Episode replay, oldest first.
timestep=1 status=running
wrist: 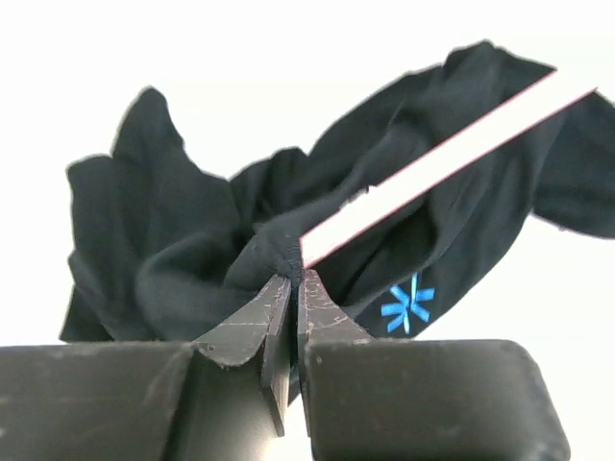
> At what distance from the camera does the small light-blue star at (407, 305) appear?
12.1in.
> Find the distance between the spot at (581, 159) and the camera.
11.7in.
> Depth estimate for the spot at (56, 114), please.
13.3in.
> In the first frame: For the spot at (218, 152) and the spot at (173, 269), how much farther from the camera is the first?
2.7in.
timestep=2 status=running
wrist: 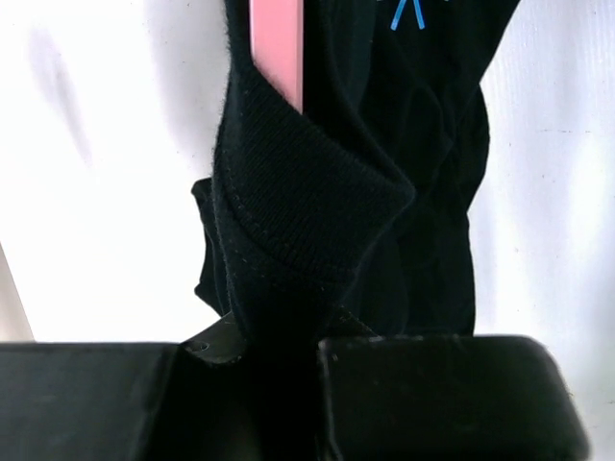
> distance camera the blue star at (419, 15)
9.4in.
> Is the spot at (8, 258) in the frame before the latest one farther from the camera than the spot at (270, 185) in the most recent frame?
Yes.
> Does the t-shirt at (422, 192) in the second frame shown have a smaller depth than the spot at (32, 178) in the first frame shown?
Yes.
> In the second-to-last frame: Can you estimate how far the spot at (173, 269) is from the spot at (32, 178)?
7.5in.
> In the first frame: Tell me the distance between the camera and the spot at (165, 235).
11.5in.
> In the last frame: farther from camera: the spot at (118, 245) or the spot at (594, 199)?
The spot at (118, 245).
